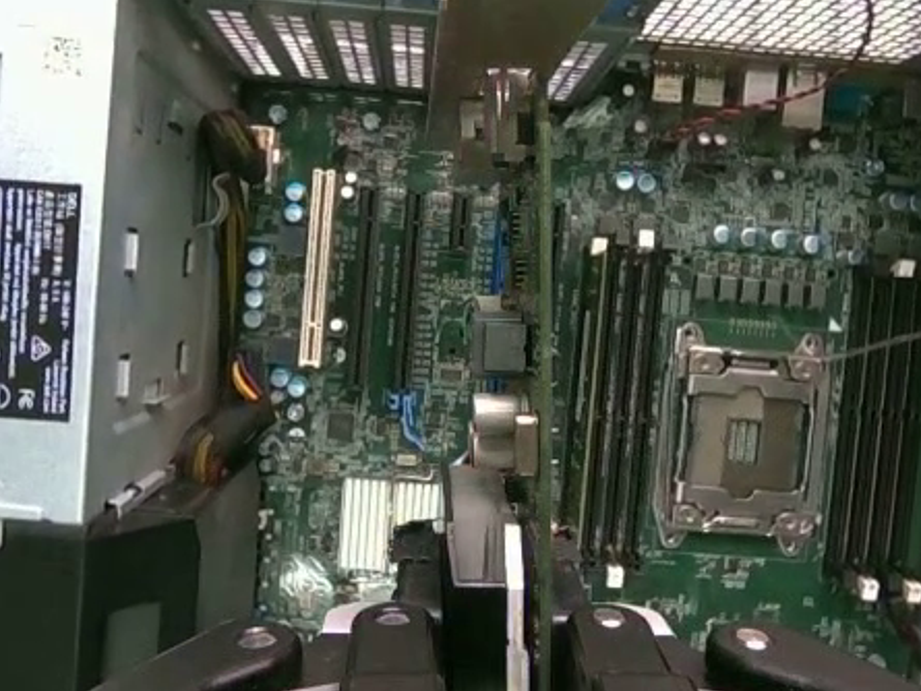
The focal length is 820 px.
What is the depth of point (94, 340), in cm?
22.0
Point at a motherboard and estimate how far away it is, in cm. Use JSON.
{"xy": [754, 274], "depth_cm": 36.7}
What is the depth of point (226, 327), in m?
0.36
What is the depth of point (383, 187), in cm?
36.2
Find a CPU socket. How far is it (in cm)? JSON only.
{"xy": [744, 412], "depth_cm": 36.6}
